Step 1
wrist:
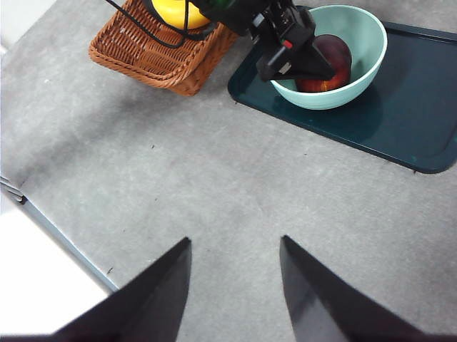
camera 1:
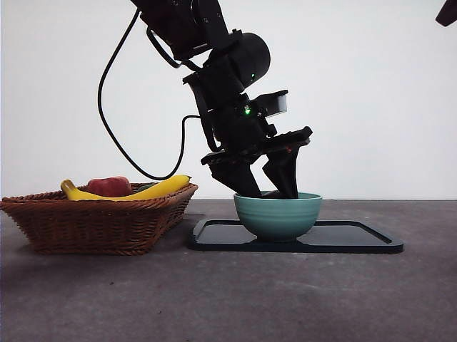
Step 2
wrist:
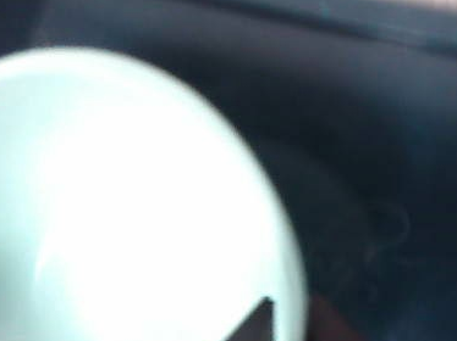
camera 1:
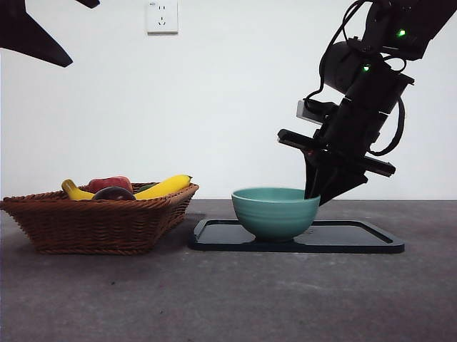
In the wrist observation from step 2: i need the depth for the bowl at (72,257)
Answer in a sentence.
Looking through the camera, the bowl at (72,257) is about 16.4 cm away.
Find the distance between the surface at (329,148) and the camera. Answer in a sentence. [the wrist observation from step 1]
The camera sees the surface at (329,148) at a depth of 34.0 cm.
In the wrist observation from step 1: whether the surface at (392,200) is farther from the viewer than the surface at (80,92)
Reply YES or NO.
NO
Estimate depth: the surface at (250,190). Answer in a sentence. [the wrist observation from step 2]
Relative to the camera, the surface at (250,190) sits at a depth of 10.6 cm.
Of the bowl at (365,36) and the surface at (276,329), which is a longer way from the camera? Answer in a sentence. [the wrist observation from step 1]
Of the bowl at (365,36) and the surface at (276,329), the more remote from the camera is the bowl at (365,36).
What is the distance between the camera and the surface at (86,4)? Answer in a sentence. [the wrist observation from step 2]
The distance between the lens and the surface at (86,4) is 19.6 cm.
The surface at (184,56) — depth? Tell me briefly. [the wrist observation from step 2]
The camera depth at the surface at (184,56) is 18.0 cm.
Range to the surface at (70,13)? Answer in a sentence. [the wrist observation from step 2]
Measured from the camera, the surface at (70,13) is 19.8 cm away.
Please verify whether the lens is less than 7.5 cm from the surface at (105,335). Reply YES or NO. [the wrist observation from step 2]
NO
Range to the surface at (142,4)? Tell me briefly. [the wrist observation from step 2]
The depth of the surface at (142,4) is 18.8 cm.
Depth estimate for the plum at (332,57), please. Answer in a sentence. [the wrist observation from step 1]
The plum at (332,57) appears at a camera distance of 31.7 cm.
